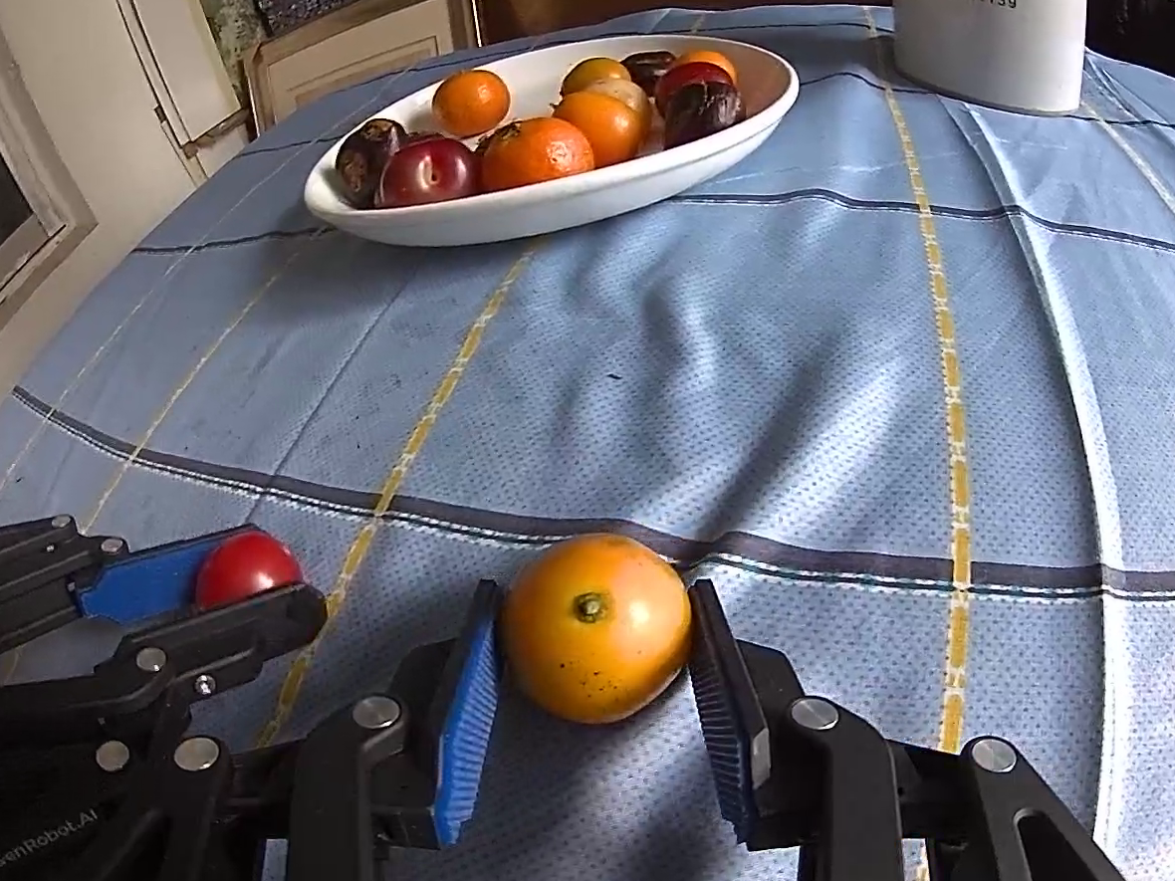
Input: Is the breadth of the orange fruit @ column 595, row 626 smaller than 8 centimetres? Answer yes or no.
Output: yes
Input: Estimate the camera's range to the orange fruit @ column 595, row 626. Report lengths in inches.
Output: That's 4 inches.
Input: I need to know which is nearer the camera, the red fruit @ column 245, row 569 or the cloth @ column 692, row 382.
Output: I'd say the red fruit.
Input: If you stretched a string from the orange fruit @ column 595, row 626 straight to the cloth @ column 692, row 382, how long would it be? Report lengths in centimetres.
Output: 9 centimetres
